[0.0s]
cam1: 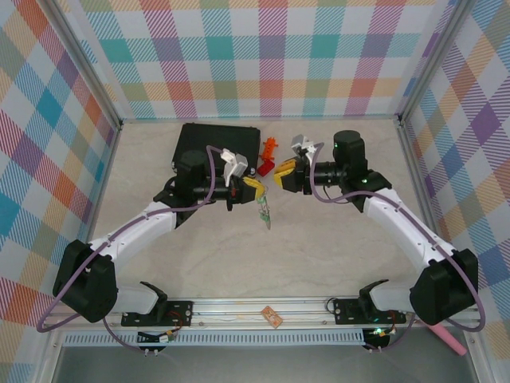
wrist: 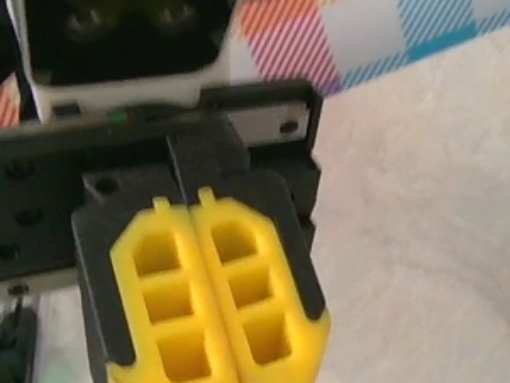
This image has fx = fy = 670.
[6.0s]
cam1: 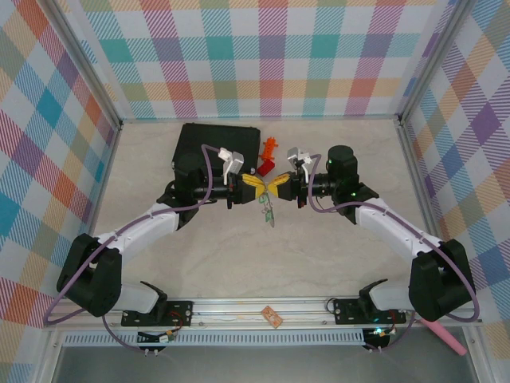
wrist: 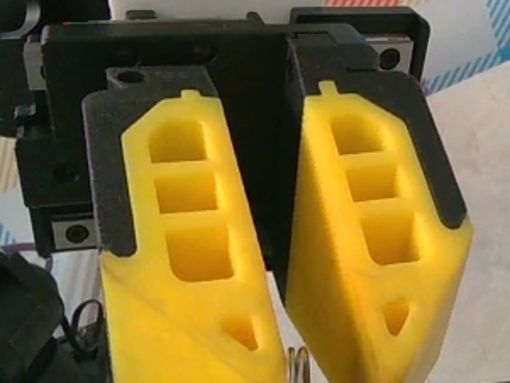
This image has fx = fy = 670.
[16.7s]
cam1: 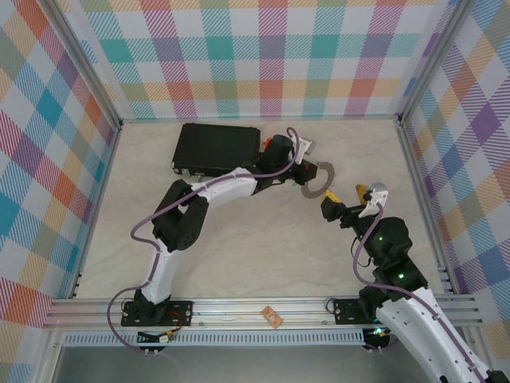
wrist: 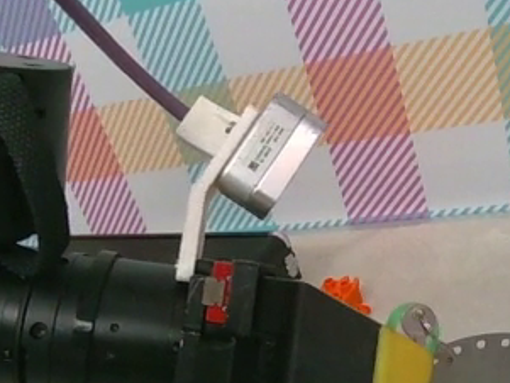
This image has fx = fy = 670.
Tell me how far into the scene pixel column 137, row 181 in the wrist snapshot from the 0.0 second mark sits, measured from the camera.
158 mm
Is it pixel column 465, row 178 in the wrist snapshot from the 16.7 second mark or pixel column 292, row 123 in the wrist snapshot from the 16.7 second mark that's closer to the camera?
pixel column 292, row 123 in the wrist snapshot from the 16.7 second mark
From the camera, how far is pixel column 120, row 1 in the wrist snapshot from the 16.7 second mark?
694 mm
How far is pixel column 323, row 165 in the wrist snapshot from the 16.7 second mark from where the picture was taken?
699 mm
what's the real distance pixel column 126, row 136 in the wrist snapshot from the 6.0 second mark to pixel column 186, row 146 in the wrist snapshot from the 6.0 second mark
12 mm
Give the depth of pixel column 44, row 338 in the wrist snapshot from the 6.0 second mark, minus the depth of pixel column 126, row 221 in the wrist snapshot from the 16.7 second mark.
-376 mm
